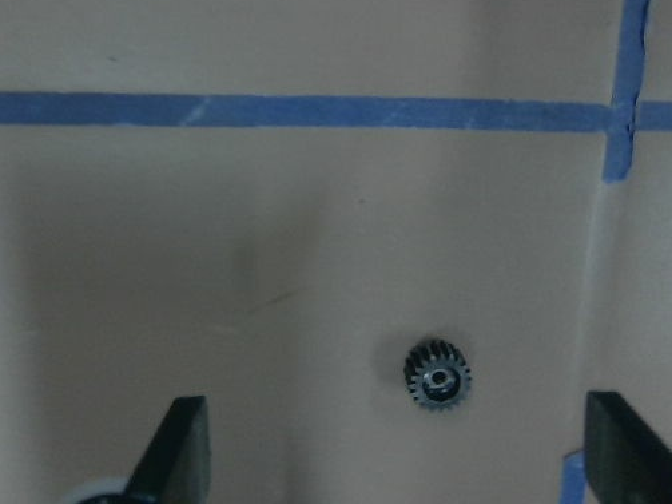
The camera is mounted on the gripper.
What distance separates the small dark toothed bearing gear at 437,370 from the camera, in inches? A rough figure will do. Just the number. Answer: 8
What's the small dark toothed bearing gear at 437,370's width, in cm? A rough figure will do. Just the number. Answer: 2
